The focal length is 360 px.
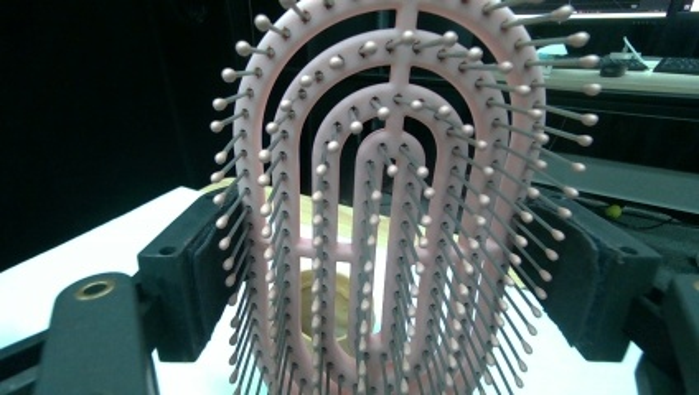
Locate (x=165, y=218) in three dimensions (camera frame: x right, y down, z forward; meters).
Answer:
(-0.261, 0.030, 0.509)

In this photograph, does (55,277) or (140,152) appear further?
(140,152)

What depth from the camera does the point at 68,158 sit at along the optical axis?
0.993 m

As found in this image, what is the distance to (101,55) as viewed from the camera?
1.016m

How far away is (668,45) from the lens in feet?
4.570

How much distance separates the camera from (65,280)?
39.2 centimetres

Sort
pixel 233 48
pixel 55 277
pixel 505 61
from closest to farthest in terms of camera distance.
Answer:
pixel 505 61, pixel 55 277, pixel 233 48

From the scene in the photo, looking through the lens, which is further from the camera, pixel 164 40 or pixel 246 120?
pixel 164 40

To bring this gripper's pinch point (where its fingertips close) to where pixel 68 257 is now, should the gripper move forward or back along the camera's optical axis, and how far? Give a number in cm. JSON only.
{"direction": "forward", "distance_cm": 32.1}

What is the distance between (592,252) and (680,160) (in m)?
1.758

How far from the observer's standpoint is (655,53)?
1.421m

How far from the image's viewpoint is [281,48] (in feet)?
0.252

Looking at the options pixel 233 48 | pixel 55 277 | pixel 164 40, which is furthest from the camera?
pixel 233 48

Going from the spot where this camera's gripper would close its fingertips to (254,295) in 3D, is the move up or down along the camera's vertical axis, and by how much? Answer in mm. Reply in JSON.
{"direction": "down", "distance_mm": 19}

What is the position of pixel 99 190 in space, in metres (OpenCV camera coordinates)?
(-0.762, -0.022, 1.088)

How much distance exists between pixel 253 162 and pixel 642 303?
0.083 m

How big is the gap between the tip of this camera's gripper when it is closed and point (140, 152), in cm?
129.4

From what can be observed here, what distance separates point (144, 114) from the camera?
1169 millimetres

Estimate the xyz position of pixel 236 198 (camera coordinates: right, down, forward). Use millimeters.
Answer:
(-26, 0, 84)

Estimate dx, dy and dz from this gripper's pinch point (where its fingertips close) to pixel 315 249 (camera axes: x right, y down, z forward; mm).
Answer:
(-17, 6, -26)

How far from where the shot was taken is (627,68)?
41.96 inches

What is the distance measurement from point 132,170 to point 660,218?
2.237 m

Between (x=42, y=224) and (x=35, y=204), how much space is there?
0.196 ft

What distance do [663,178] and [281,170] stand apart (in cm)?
172.5

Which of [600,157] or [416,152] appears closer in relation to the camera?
[416,152]

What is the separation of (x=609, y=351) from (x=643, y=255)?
21 mm

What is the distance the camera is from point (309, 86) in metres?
0.079
